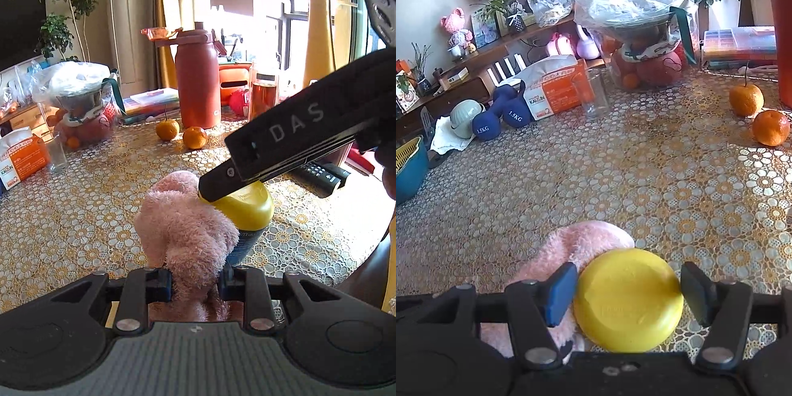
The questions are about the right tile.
Checking: how far is the point at x=439, y=109 from my camera right now? Tell me briefly.
Answer:
195.9 centimetres from the camera.
camera to the cap at x=629, y=299 distance pls
Tell me briefly.
Answer:
Roughly 13.4 centimetres from the viewpoint.
Let me know whether the point at x=488, y=90 is farther from the camera than 93 centimetres. (Y/N)
Answer:
Y
closest to cam between the point at x=411, y=28 and the point at x=602, y=306? Tell me briefly.
Answer:
The closer one is the point at x=602, y=306.
In three-dimensional space, how far apart are the cap at x=629, y=299 and the point at x=700, y=141? Tell me briefly.
Answer:
I'd say 30.5 centimetres.
Roughly how far is the point at x=439, y=109 from the point at x=602, y=306 in the actual scene? Tell me briefly.
Answer:
Somewhere around 228.0 centimetres.
I'm trying to figure out if the point at x=700, y=141 or the point at x=429, y=175 is closer to the camera. Which? Tell me briefly.
Answer:
the point at x=700, y=141
